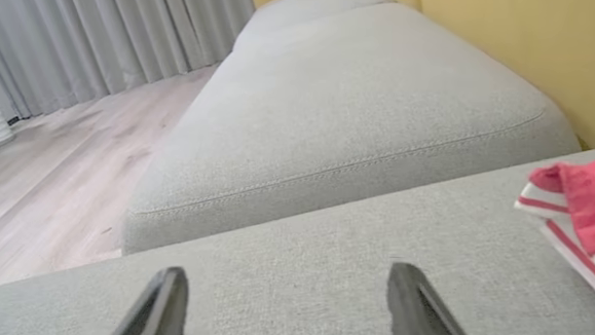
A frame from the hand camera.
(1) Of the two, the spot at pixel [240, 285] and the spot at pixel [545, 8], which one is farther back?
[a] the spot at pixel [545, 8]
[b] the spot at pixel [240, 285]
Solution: a
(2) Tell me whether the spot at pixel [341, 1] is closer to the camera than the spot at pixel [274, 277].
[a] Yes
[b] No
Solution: b
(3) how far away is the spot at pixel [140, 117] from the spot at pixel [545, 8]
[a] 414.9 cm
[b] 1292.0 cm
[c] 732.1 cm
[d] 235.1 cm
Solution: d
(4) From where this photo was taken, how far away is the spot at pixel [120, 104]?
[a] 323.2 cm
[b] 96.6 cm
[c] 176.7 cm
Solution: a
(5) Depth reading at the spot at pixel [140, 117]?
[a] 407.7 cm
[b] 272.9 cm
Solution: b
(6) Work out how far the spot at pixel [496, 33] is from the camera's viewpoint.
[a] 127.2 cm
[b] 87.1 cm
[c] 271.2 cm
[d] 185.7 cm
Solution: b
